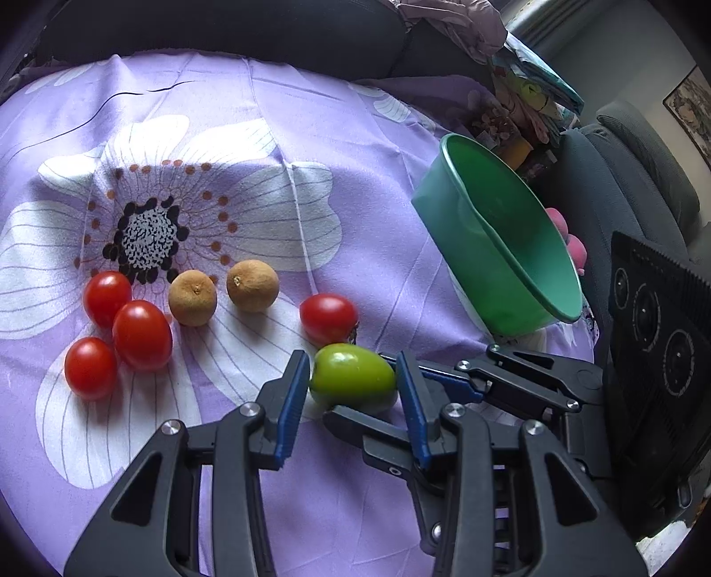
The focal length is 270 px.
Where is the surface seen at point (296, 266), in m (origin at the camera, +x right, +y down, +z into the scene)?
(-0.034, -0.014, 0.153)

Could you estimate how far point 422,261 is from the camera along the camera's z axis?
0.569ft

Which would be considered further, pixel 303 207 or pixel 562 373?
pixel 303 207

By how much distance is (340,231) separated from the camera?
169mm

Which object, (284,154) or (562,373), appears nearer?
(562,373)

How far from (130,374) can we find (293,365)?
0.082 meters

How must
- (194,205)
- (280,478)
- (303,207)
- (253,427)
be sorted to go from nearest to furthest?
1. (253,427)
2. (280,478)
3. (194,205)
4. (303,207)

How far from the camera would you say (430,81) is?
1.370 feet

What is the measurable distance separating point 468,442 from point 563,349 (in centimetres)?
36.2

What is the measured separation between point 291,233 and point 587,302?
2.540ft

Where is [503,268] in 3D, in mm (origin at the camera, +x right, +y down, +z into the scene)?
(89, -13, 148)

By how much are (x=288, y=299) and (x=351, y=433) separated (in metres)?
0.080

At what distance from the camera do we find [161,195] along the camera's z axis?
114mm

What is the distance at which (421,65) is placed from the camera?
0.408 meters

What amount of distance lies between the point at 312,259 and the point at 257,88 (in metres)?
0.240

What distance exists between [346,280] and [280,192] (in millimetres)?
66

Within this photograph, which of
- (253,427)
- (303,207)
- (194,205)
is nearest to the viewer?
(253,427)

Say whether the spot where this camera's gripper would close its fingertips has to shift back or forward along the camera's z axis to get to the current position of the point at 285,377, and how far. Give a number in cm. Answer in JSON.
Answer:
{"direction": "back", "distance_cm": 3.7}

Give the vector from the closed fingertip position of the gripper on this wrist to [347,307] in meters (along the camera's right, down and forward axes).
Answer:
(-0.004, -0.026, 0.009)

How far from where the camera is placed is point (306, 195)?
0.159m

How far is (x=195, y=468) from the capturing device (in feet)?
0.200

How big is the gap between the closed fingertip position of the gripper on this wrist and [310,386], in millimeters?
29

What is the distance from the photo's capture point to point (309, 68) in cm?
35.5

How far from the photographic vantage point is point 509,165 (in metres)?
0.610

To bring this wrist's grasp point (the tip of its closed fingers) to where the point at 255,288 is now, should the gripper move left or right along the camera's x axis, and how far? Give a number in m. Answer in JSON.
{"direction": "left", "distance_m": 0.048}

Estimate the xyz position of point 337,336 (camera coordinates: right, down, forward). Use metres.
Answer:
(-0.010, 0.023, 0.136)
